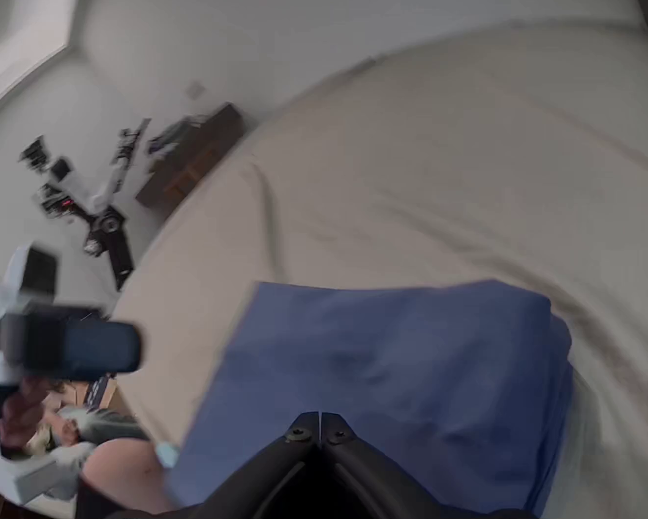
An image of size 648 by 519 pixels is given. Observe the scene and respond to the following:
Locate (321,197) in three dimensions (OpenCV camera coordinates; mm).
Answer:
(-3, -78, 344)

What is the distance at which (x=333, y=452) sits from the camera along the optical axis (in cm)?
6.7

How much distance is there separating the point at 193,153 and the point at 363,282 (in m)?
1.601

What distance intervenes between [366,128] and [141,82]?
2.257m

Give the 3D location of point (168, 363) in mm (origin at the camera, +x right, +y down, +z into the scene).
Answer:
(-213, 135, 322)

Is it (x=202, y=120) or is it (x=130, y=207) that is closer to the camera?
(x=202, y=120)

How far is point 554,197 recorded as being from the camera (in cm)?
15.4

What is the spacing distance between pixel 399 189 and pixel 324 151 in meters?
0.231

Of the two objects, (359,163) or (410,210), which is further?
(359,163)

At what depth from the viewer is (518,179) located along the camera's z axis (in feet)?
0.600

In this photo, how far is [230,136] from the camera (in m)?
1.737

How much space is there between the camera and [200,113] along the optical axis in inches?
64.64

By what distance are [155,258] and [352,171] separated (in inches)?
28.91

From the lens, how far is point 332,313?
19.5 centimetres

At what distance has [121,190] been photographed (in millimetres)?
1912

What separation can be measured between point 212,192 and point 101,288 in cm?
162.3

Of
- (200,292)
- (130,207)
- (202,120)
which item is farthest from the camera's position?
(130,207)

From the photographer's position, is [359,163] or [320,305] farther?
[359,163]

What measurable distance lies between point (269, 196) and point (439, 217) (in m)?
0.315

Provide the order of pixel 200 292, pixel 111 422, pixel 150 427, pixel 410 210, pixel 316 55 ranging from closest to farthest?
pixel 410 210, pixel 150 427, pixel 200 292, pixel 111 422, pixel 316 55

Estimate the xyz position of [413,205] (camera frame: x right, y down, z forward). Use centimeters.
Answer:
(7.7, -4.8, 23.5)

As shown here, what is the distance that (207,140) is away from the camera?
59.43 inches

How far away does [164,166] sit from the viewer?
4.826 feet
